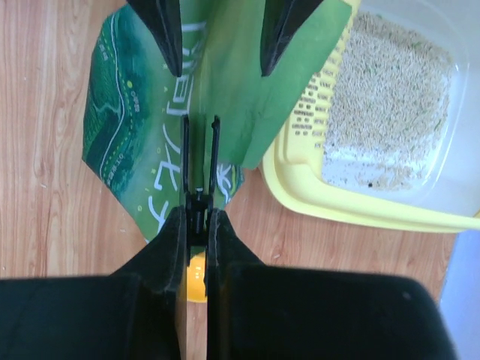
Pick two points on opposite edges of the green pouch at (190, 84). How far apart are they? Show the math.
Actual size ≈ 13.7 cm
Edge pixels: (103, 27), (272, 138)
Size in the image = √((272 - 103)² + (138 - 27)²) = 202 px
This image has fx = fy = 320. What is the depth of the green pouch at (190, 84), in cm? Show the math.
Depth = focal length · actual size / size in the image = 320 · 13.7 / 202 = 21.7 cm
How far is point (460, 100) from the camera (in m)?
0.471
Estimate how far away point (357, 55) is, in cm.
41.2
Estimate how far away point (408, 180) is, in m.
0.483
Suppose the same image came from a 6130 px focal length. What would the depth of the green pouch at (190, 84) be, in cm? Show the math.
Depth = focal length · actual size / size in the image = 6130 · 13.7 / 202 = 415.7 cm
